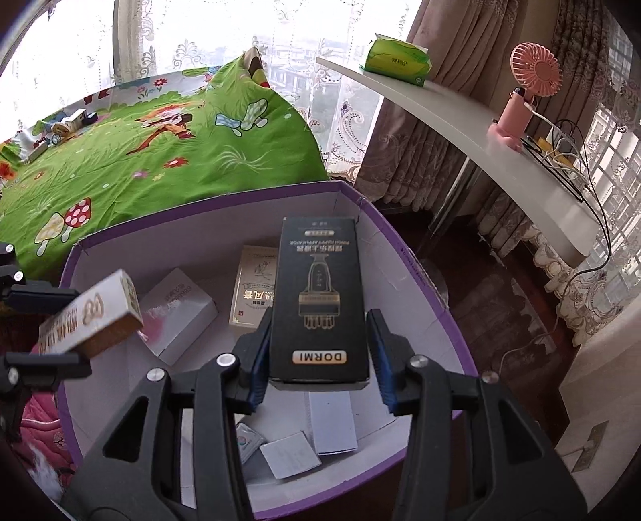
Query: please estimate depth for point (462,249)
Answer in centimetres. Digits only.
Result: 128.7
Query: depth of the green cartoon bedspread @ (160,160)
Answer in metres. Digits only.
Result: 0.260
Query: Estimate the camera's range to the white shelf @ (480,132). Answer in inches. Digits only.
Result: 10.2
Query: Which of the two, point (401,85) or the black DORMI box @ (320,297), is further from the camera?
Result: point (401,85)
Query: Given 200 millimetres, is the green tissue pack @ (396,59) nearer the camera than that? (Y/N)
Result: N
